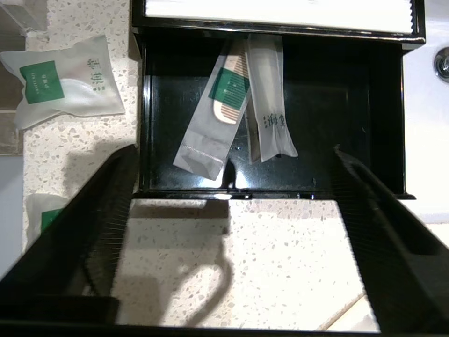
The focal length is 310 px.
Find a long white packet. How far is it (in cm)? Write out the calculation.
Position in the image: (270, 108)
Endpoints: (251, 98), (283, 94)
Size in the image = √((283 - 251)² + (98 - 94)²) = 32 px
True size ≈ 2.7 cm
Distance = focal length × true size / size in the image = 310 × 2.7 / 32 = 26.2 cm
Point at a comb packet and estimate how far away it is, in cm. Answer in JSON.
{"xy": [213, 117], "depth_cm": 25.5}
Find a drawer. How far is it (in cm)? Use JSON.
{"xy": [330, 117], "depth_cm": 26.9}
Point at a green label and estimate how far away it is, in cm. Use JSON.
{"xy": [56, 85], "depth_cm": 23.5}
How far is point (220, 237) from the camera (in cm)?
26.8
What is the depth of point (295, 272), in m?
0.274
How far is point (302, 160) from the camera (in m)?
0.265
